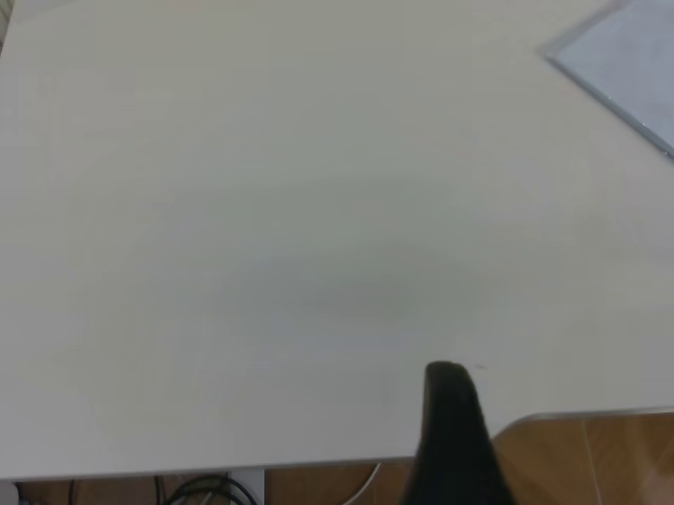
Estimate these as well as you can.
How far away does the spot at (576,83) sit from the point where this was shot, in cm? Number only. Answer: 58.0
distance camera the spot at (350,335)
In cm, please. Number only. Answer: 48.5
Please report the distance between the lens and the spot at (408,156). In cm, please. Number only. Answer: 55.4
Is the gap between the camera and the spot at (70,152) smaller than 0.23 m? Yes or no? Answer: No.
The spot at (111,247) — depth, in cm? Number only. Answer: 52.5
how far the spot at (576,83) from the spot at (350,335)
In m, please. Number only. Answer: 0.310
